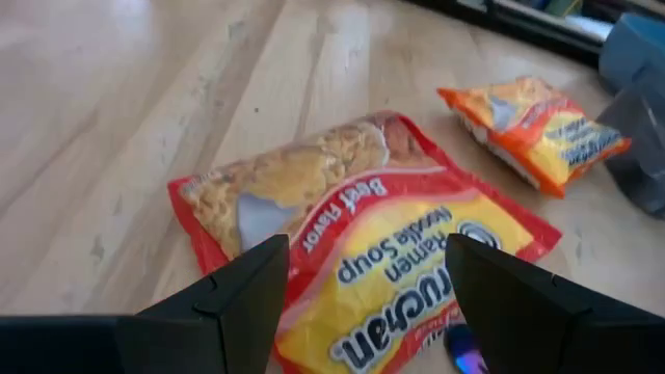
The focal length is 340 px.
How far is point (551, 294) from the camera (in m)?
0.06
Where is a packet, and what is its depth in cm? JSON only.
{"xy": [366, 193], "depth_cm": 14.9}
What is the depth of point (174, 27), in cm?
26.5
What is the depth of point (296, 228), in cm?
13.1
